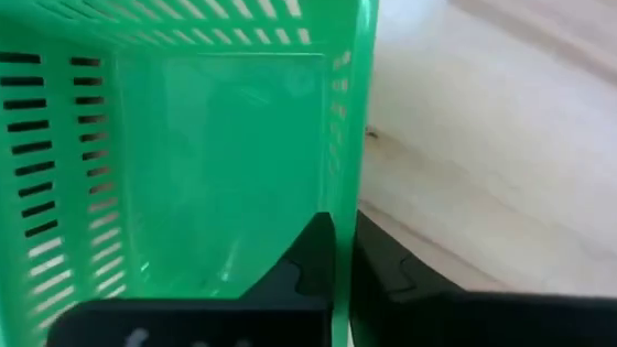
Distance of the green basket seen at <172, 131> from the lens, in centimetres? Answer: 16.1
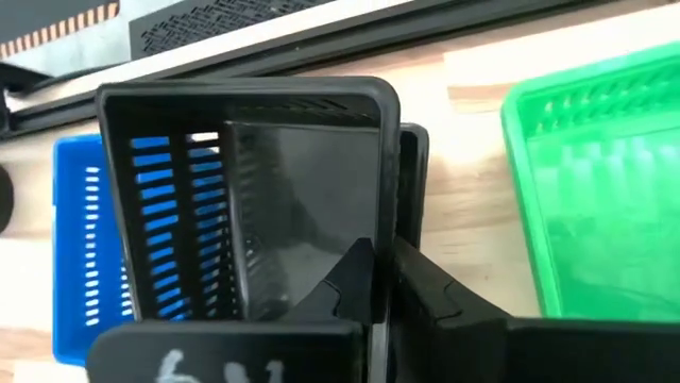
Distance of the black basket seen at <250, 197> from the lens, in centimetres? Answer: 16.7
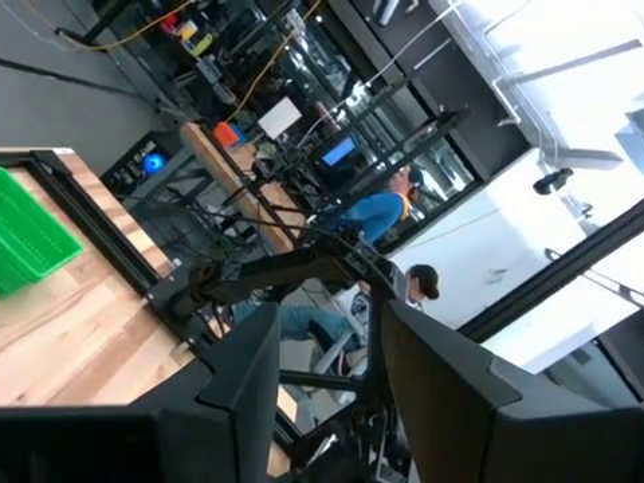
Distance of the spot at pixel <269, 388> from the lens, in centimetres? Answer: 8.3
